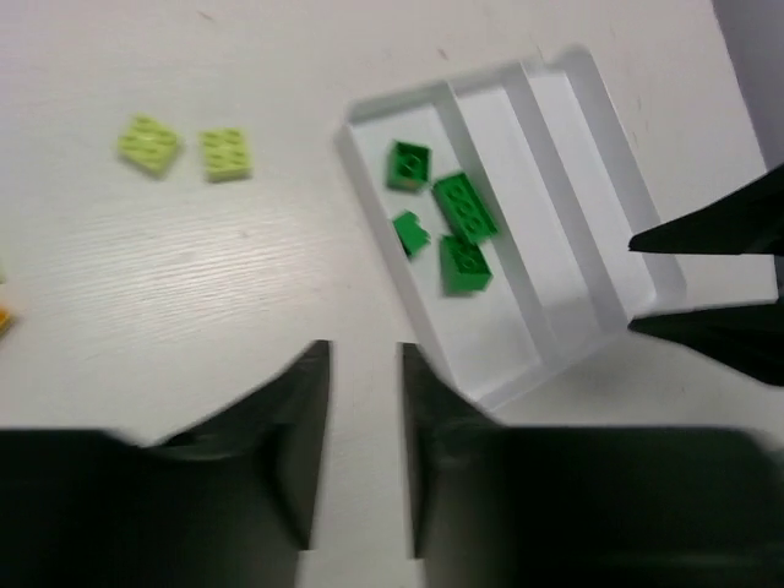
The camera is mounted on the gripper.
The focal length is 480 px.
1. If the camera panned right, would the shallow white plastic tray at [532, 129]'s distance from the centre of the view grow?
no
2. If I'm facing the camera, should I look to my left or right of the pale green lego at [227, 158] to find the dark green rectangular plastic brick at [461, 205]?
left
3. After exchanging the two side halves of this picture, would the left half contain the pale green lego at [227, 158]?
no
